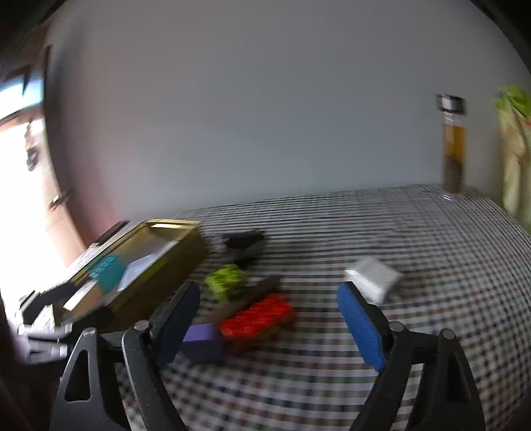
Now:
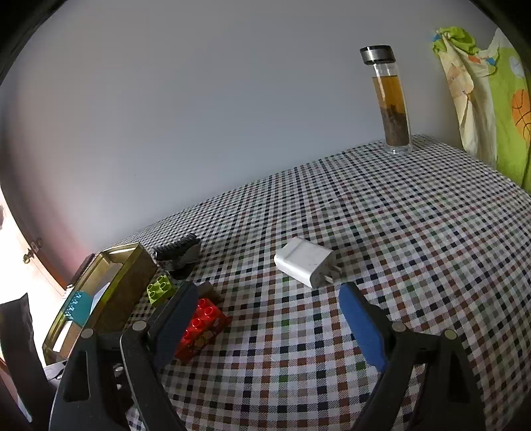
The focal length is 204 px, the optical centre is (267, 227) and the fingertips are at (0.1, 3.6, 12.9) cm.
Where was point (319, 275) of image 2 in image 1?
[387, 293]
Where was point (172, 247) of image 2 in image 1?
[238, 236]
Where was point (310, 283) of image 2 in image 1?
[379, 298]
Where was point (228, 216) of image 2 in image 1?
[290, 221]
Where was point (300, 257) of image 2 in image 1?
[372, 274]
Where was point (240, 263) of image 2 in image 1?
[306, 268]
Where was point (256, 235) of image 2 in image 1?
[321, 245]
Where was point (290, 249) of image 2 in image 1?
[362, 265]
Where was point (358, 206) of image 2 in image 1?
[416, 240]
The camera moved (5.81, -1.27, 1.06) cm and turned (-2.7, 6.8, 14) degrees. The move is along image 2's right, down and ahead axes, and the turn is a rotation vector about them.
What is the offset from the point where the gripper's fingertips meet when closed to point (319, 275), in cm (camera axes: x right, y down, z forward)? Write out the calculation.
In image 1: (387, 293)
Lens distortion: too large to triangulate
Depth ≈ 16.1 cm
Right of the camera ≈ 4.3 cm
Down from the camera ≈ 4.0 cm
Offset = (right, down, depth) - fingertips = (4.3, 4.0, 16.1) - (0.1, 3.6, 12.9) = (4.2, 0.4, 3.2) cm
Between the fingers? no
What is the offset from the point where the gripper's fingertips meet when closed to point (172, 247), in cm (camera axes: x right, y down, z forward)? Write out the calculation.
In image 1: (238, 236)
Lens distortion: too large to triangulate
Depth ≈ 23.4 cm
Right of the camera ≈ -11.9 cm
Down from the camera ≈ 2.5 cm
Offset = (right, down, depth) - fingertips = (-11.9, 2.5, 23.4) - (0.1, 3.6, 12.9) = (-12.0, -1.1, 10.5) cm
Between the fingers? no
